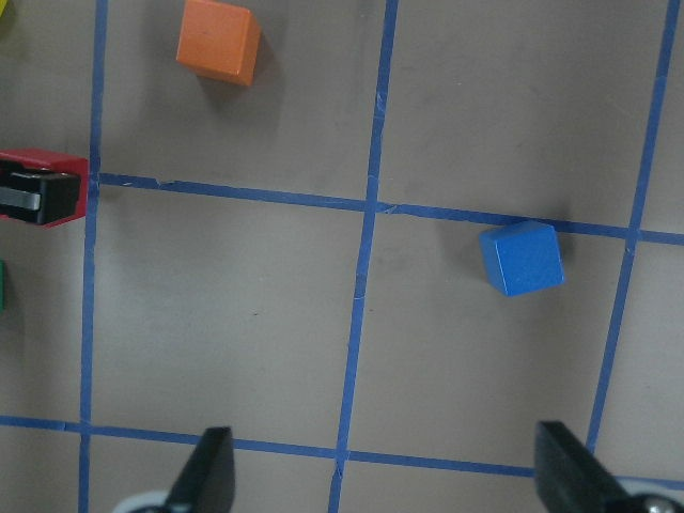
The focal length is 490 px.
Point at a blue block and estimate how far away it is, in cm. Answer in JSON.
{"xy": [521, 253], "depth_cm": 39.3}
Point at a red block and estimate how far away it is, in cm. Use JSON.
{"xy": [39, 159], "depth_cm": 36.4}
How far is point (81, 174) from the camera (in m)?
0.396
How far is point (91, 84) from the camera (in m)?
0.423
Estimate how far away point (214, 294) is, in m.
0.450
